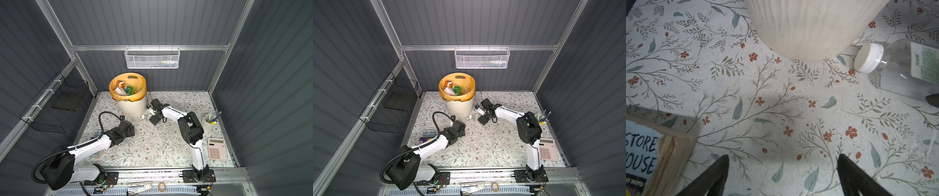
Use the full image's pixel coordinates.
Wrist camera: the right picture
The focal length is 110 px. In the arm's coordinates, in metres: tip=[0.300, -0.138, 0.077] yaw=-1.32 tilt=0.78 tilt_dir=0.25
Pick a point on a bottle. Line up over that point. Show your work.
Bottle: pixel (905, 68)
Where the gripper would land: (782, 150)
Offset right in the image ≈ 0.158 m
Offset up in the image ≈ 0.097 m
Image right, in the arm's axes = (cos(yaw), sin(yaw)) = (cos(-1.32), sin(-1.32)) = (0.248, -0.969)
Image up, in the arm's axes = (-sin(yaw), cos(yaw)) = (0.969, 0.248)
Move = offset right × image right + offset up × image up = 0.158 × (0.248, -0.969) + 0.097 × (0.969, 0.248) = (0.133, -0.129) m
New position = tip + move = (0.300, -0.138) + (0.133, -0.129) = (0.433, -0.267) m
Length of the move = √(0.133² + (-0.129)²) = 0.185 m
Lined up before moving (within 0.02 m)? 0.185 ≥ 0.02, so no
